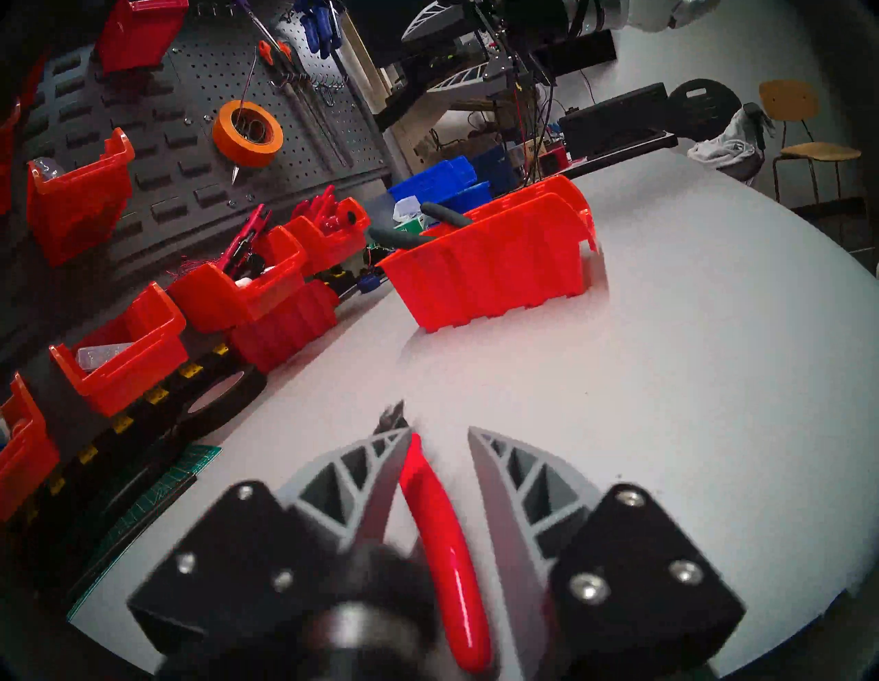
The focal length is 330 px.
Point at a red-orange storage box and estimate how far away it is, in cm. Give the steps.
Position in the image: (485, 281)
Endpoints: (405, 304), (590, 233)
Size in the image = sqrt((590 - 405)**2 + (304 - 233)**2) = 198 px
True size ~ 15.0 cm
Depth = focal length * true size / size in the image = 330 * 15.0 / 198 = 25.0 cm
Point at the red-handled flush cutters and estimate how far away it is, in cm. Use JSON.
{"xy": [443, 522], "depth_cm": 10.7}
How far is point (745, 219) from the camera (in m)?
0.219
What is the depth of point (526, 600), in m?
0.061
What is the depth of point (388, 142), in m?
1.072
